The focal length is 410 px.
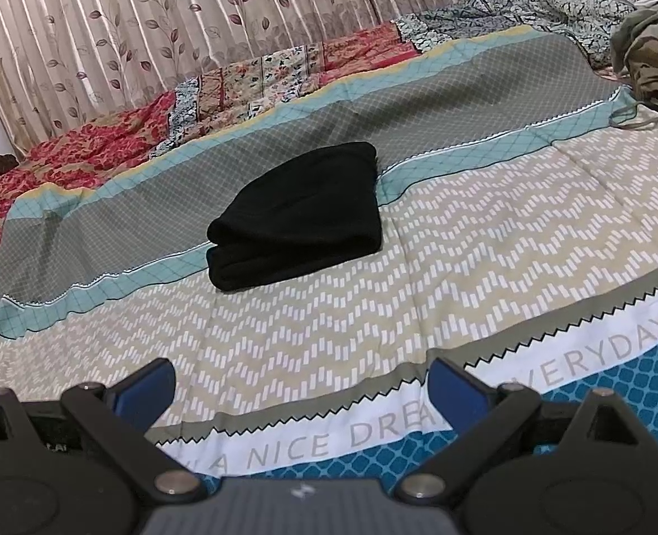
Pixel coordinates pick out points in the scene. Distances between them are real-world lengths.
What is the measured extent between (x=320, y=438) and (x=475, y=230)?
22.8 centimetres

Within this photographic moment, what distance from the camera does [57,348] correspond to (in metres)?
0.526

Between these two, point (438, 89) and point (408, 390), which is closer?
point (408, 390)

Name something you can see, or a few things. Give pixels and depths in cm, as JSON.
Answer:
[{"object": "bedspread", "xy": [476, 252], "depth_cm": 34.2}]

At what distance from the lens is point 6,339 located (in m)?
0.652

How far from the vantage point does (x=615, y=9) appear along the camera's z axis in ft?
1.736

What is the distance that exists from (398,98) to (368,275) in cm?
39.2

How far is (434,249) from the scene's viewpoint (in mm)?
370

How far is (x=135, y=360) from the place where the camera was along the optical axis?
427 millimetres

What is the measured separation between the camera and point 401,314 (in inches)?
13.18

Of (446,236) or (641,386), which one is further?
(446,236)

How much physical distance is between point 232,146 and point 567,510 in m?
0.754

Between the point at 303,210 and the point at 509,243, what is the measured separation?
0.758 ft

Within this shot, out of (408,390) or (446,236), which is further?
(446,236)

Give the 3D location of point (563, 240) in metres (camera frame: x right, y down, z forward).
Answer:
(0.197, -0.022, 0.313)

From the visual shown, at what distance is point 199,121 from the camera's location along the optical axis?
1.034m

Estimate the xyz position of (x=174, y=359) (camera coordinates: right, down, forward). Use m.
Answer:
(-0.158, 0.096, 0.407)

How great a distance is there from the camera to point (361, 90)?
0.688m
